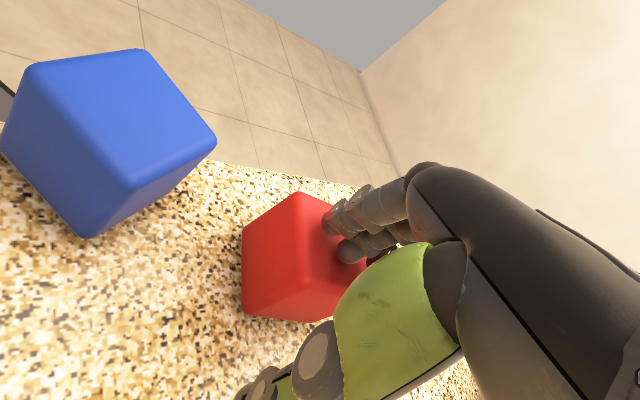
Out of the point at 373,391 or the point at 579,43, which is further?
the point at 579,43

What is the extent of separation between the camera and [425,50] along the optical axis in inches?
101.92

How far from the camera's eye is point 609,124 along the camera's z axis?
1870 millimetres

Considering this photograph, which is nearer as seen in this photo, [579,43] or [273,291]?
[273,291]

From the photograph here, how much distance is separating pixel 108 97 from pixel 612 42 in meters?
2.462

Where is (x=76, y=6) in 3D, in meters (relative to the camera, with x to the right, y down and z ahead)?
(-0.872, -0.693, 1.333)

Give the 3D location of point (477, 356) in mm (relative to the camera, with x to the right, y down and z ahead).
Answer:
(29, 29, 69)

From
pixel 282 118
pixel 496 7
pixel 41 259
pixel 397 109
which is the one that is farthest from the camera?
pixel 397 109

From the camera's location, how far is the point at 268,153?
1733mm

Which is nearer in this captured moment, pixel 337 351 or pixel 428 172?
pixel 337 351

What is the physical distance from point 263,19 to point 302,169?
1.076 m

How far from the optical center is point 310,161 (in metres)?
1.951

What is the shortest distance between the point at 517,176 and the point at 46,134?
7.689 ft

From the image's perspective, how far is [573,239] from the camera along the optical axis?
77 mm

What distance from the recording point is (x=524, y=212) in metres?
0.088

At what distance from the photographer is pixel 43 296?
0.514 feet

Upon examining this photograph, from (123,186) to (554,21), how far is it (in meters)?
2.569

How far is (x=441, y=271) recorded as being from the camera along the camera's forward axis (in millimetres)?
84

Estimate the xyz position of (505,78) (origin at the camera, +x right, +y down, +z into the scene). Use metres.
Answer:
(1.107, -0.725, 2.220)

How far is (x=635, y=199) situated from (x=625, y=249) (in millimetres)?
244

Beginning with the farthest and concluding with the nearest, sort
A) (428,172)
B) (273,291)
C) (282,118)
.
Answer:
(282,118), (273,291), (428,172)

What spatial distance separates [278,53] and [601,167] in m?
1.848

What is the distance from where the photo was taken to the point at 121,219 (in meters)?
0.183
